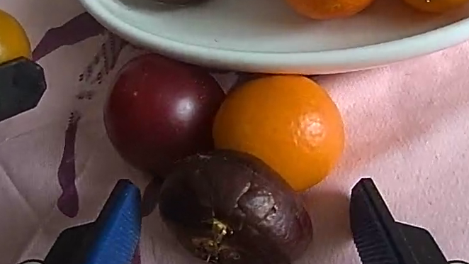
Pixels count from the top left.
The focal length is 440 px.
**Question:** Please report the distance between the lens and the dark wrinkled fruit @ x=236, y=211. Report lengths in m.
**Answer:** 0.101 meters

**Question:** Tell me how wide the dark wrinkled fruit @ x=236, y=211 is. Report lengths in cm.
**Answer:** 4.0 centimeters

